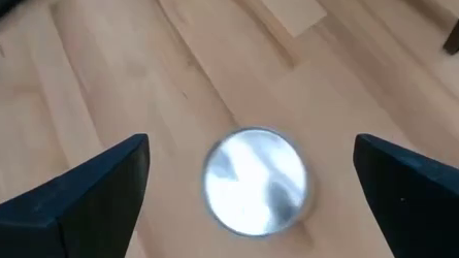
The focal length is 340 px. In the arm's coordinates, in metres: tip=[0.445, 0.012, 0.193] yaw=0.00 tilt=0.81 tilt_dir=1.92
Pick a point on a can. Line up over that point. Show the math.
Can: at (255, 180)
Going straight down, the gripper lands at: (300, 182)
Offset right in the image ~ -0.027 m
Offset up in the image ~ 0.002 m
Image right, in the arm's axes = (cos(yaw), sin(yaw)) = (cos(0.00), sin(0.00)) = (1.000, 0.000)
Image up, in the arm's axes = (-sin(yaw), cos(yaw)) = (0.000, 1.000)
Move = offset right * image right + offset up * image up = -0.027 * (1.000, 0.000) + 0.002 * (0.000, 1.000) = (-0.027, 0.002) m
New position = tip + move = (0.445, 0.012) + (-0.027, 0.002) = (0.418, 0.014) m
Length of the move = sqrt((-0.027)**2 + 0.002**2) = 0.027 m
Lined up before moving (within 0.02 m)? 0.027 >= 0.02, so no
